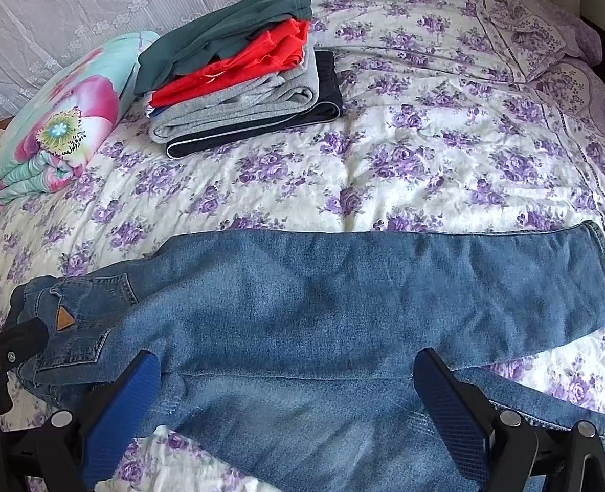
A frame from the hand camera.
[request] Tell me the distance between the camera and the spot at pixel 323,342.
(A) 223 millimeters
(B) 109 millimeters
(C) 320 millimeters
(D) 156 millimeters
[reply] A
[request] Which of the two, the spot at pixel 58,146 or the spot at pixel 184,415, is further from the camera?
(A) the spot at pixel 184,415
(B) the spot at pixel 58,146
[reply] B
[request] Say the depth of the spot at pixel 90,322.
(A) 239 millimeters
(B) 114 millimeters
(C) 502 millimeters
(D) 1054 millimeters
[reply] A
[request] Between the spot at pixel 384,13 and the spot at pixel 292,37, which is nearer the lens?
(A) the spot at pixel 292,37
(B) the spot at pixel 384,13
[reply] A
